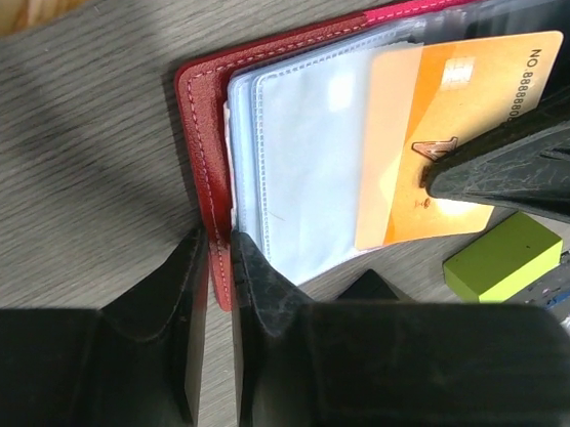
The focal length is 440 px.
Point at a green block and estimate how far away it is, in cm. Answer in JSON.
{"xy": [513, 255], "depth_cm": 21.7}
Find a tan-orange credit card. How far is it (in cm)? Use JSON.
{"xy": [452, 88], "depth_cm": 13.7}
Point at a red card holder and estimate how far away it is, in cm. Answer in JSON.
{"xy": [204, 74], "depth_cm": 11.6}
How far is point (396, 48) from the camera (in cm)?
12.9
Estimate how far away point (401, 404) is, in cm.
3.0
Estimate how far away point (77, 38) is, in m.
0.100
